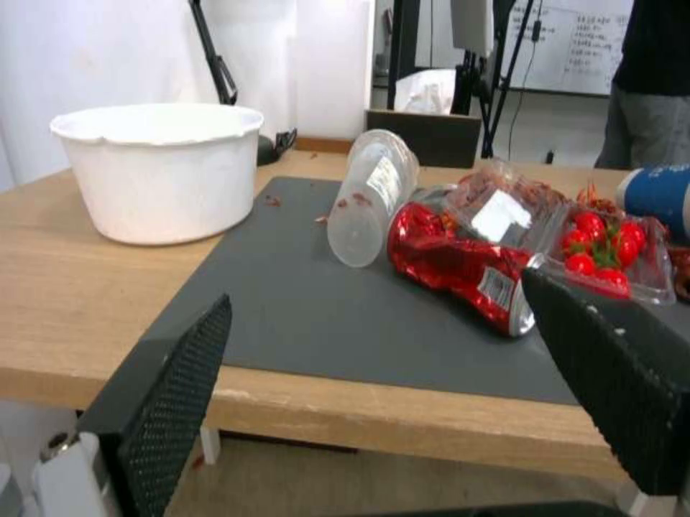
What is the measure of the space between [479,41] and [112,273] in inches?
51.52

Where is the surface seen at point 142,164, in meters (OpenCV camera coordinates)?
(-0.192, -0.072, 0.335)

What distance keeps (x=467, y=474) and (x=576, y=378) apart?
1190 mm

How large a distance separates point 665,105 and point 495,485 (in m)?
1.443

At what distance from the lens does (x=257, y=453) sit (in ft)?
3.772

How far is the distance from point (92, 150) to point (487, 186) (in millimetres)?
452

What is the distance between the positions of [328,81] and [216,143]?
1.450 feet

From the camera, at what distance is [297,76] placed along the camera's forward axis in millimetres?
750

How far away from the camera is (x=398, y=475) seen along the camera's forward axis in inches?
43.60

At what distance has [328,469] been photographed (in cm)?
111.3

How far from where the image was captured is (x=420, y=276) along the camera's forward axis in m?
0.331

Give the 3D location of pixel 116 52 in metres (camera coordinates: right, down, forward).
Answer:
(-0.520, -0.365, 0.799)

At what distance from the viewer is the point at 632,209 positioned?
50.9cm

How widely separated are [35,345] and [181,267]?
12.3 centimetres

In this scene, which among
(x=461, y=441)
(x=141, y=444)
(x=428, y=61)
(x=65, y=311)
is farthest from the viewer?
(x=428, y=61)

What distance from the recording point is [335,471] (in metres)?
1.109

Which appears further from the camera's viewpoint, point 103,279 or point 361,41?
point 361,41

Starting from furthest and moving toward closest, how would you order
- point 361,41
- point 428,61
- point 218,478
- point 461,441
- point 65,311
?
point 428,61 → point 218,478 → point 361,41 → point 65,311 → point 461,441

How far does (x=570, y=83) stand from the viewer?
238.7cm

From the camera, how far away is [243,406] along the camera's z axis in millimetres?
223

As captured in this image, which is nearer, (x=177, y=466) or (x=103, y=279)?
(x=177, y=466)

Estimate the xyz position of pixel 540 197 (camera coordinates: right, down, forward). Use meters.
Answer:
(0.269, -0.069, 0.476)

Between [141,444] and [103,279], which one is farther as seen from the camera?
[103,279]
